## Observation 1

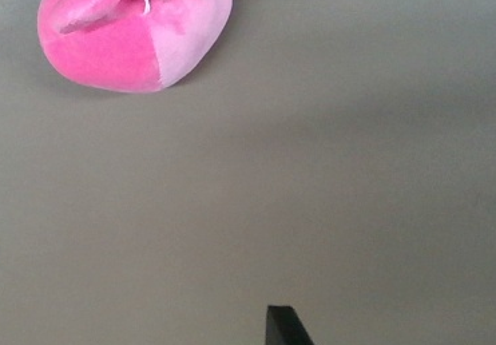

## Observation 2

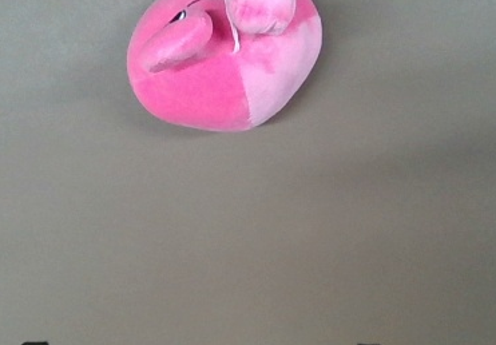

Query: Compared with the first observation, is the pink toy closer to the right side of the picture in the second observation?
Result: yes
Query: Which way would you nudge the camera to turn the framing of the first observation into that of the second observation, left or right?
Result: left
